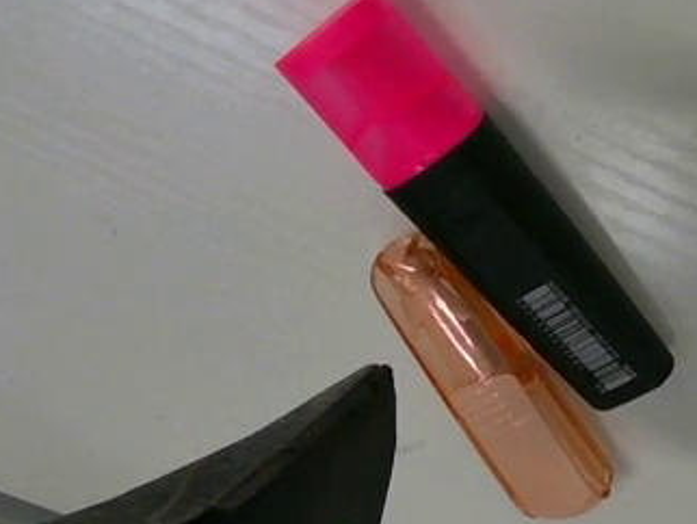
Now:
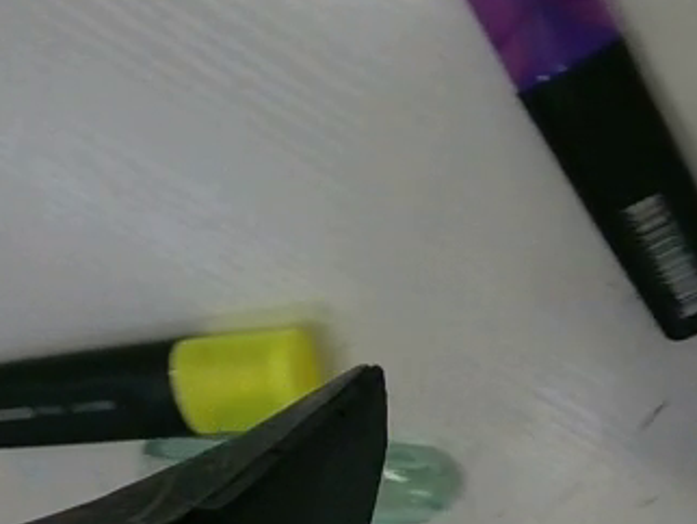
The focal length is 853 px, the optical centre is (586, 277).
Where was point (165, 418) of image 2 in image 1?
out of view
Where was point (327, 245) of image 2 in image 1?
out of view
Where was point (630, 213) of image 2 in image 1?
moved
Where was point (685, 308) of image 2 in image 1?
moved
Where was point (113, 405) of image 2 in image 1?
out of view
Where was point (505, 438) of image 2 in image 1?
out of view
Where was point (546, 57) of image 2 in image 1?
moved
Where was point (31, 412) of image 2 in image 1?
out of view
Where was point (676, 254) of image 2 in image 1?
moved
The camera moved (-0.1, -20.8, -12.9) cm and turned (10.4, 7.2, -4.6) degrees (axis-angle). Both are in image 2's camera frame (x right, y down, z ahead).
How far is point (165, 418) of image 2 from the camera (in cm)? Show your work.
In image 1: out of view, so can't triangulate
Depth by eye ≈ 22.0 cm
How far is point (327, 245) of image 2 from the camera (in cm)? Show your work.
In image 1: out of view, so can't triangulate
Depth by eye ≈ 21.7 cm
